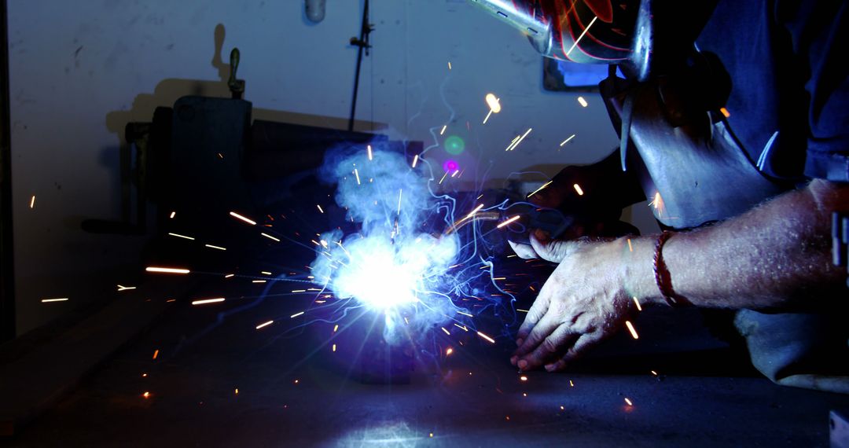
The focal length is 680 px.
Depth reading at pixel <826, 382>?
0.69 metres
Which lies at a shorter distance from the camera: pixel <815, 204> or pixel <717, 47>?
pixel <815, 204>
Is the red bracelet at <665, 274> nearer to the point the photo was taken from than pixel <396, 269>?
yes
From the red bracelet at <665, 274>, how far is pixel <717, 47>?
0.24 metres
